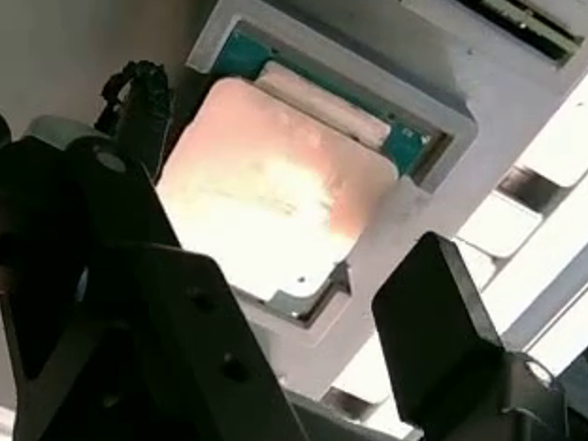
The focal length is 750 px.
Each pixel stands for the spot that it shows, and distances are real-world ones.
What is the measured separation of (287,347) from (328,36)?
0.085m

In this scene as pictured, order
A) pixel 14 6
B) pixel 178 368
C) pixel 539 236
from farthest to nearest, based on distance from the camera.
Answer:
pixel 539 236 > pixel 14 6 > pixel 178 368

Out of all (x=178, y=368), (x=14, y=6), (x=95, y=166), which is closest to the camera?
(x=178, y=368)

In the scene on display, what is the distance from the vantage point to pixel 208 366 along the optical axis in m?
0.079

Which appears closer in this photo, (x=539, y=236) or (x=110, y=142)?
(x=110, y=142)

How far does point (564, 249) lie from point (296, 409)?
12.3 centimetres

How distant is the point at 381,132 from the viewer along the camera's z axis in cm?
15.0

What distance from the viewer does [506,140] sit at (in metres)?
0.166

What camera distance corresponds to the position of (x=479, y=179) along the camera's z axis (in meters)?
0.171

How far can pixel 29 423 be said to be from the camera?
0.103 m

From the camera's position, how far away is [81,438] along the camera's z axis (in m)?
0.074

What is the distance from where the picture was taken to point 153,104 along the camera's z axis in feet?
0.452

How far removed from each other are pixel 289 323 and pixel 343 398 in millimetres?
53

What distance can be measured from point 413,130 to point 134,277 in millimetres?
80

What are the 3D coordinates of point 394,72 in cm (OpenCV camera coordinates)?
(2.0, -3.0, 15.6)

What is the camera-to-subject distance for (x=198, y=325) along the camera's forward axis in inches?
3.32

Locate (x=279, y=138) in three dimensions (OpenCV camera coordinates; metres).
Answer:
(-0.003, -0.016, 0.147)

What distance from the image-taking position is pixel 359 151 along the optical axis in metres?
0.149

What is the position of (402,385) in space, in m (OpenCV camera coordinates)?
(0.020, 0.030, 0.138)

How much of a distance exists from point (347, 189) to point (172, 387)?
0.082 m

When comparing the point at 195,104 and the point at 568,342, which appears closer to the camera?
the point at 195,104

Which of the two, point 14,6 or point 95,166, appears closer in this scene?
point 95,166
